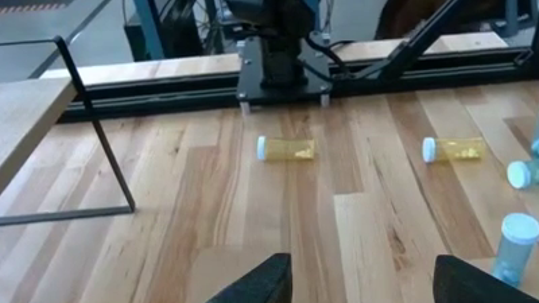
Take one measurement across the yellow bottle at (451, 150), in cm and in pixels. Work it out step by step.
Actual size: about 6.9 cm
Opposite edges: (422, 150), (484, 150)
Apparent size = 484 - 422 = 62 px
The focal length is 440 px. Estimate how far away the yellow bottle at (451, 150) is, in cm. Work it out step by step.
Distance = focal length * actual size / apparent size = 440 * 6.9 / 62 = 49.0 cm
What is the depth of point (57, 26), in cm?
304.9
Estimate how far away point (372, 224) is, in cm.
40.6
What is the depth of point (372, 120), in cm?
54.1
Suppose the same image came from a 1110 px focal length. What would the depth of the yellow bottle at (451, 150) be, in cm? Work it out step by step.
Distance = focal length * actual size / apparent size = 1110 * 6.9 / 62 = 123.5 cm
